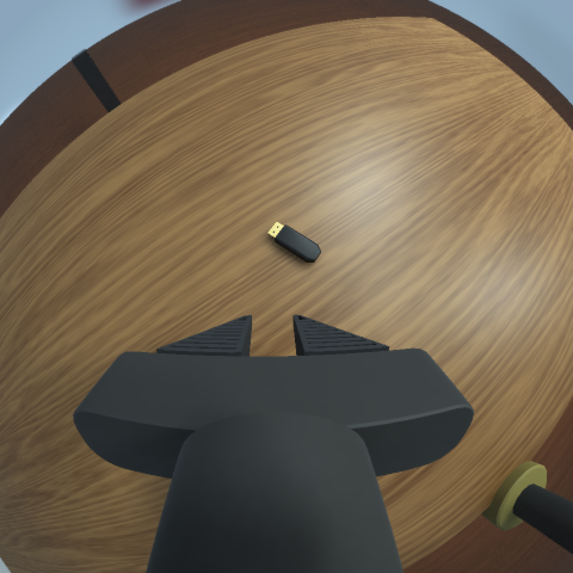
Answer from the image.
**If I'm looking through this camera, how far away is the plug at (295,242)?**
I'd say 22.8 centimeters.

**In the wrist image, what vertical offset does the plug at (295,242) have from the end effector's pointing axis?**
Nudge it 3.2 centimeters up.

**Q: in the gripper's frame, how should the end effector translate to align with point (115,167)?**
The offset is 21.5 centimeters to the left and 12.9 centimeters up.

**How far would my fingertips travel in a straight line to get to point (171,176)?**
approx 22.3 centimeters

**Is the gap between the fingertips and point (411,136) smaller than 40 centimeters?**
yes

